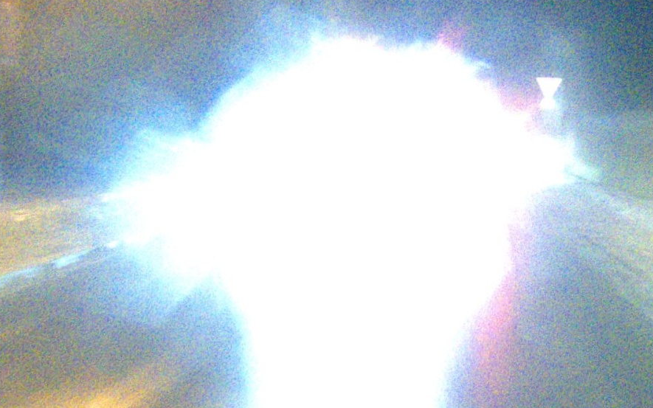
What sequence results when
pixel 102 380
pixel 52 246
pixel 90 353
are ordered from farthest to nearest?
1. pixel 52 246
2. pixel 90 353
3. pixel 102 380

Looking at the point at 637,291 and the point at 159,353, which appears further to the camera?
the point at 637,291

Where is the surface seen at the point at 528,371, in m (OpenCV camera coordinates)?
(1.33, 1.06, 7.82)

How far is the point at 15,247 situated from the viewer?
14936 millimetres

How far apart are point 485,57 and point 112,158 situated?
69.8 feet

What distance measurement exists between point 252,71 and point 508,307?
3035 centimetres

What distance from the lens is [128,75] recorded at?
177ft

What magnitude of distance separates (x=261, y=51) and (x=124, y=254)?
24853 millimetres

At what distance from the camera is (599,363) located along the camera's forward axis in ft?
26.5

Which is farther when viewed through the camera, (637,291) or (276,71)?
(276,71)

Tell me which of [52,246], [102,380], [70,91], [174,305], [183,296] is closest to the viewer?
[102,380]

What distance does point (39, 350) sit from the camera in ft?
29.1

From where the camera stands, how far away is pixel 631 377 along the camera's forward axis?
25.3ft

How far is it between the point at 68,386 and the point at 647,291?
6068mm

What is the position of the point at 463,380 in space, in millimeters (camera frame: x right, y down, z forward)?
(886, 1083, 7694)

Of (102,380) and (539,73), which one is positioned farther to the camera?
(539,73)

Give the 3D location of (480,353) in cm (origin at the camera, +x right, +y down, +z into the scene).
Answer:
(111, 103, 857)

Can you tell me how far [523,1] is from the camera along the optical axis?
39.3 metres

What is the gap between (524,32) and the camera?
39586mm

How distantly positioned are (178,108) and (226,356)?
48.7 metres

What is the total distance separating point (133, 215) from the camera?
21.0 m

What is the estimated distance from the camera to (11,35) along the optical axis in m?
15.8

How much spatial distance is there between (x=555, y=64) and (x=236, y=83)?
1069cm
